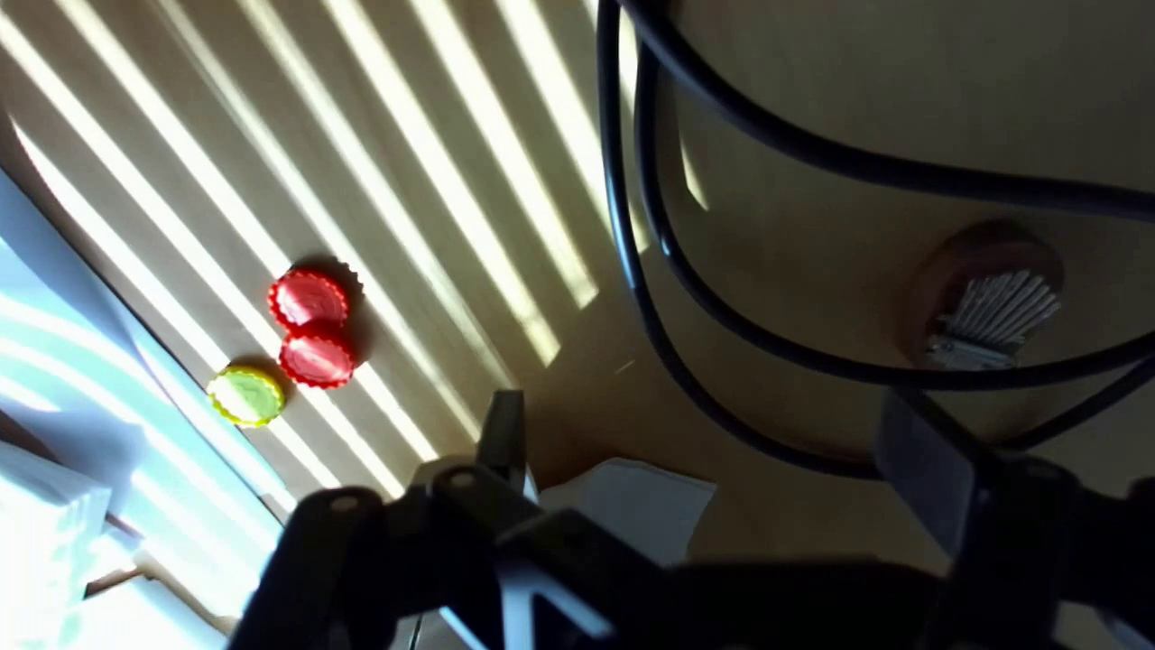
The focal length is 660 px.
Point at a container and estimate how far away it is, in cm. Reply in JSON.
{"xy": [965, 248], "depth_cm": 26.2}
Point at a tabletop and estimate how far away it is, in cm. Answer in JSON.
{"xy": [811, 262], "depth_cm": 27.6}
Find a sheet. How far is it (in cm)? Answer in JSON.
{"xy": [54, 289], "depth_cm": 26.1}
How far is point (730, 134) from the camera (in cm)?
24.8
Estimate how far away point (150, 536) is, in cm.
34.6
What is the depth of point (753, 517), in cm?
35.2
